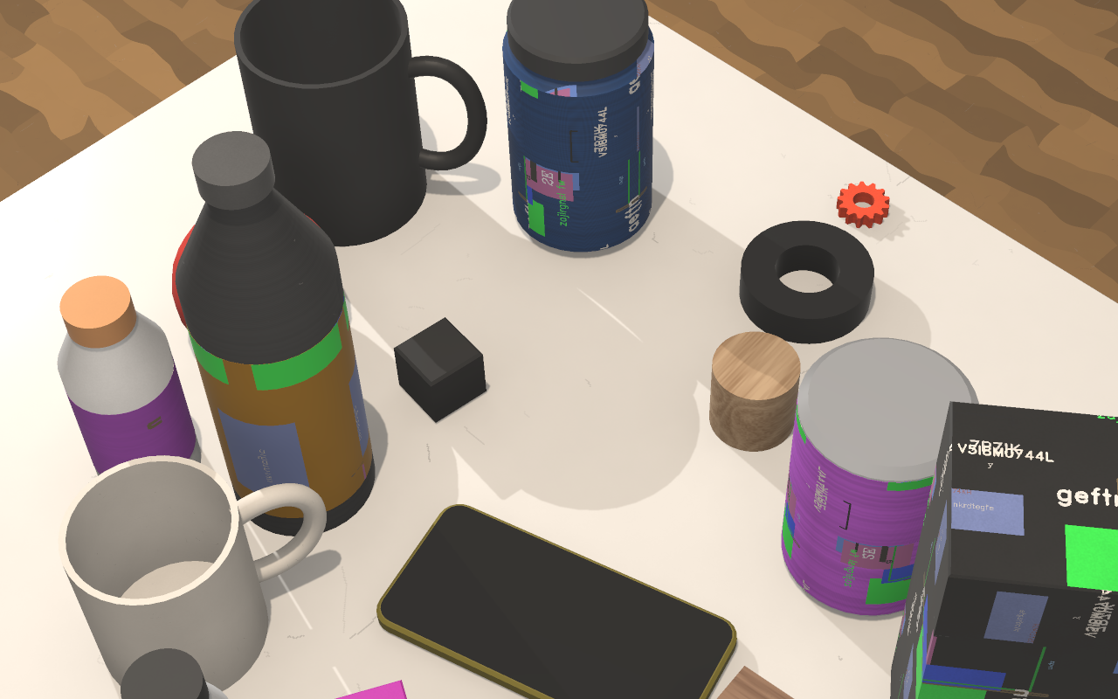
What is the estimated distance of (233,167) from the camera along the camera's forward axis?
2.301 ft

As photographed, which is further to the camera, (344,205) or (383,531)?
(344,205)

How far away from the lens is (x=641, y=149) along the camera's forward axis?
2.988 ft

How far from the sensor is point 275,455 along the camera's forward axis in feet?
2.613

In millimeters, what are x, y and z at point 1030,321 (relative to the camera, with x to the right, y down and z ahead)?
(234, -14, 914)

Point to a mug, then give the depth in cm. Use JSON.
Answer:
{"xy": [169, 547], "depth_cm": 82.3}

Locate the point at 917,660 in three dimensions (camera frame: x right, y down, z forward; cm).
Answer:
(13.2, 11.5, 67.8)

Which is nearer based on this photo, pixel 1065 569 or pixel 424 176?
pixel 1065 569

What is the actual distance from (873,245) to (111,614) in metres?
0.433

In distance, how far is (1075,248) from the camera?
1.932 metres

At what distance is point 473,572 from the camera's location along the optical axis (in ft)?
2.690

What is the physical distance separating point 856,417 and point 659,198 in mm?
266

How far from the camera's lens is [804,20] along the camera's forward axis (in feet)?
7.137

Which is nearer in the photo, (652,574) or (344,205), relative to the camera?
(652,574)

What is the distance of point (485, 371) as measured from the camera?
0.904m

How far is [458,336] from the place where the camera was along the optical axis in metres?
0.879

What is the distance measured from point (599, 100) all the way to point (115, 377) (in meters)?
0.258

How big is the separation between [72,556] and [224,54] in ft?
4.865
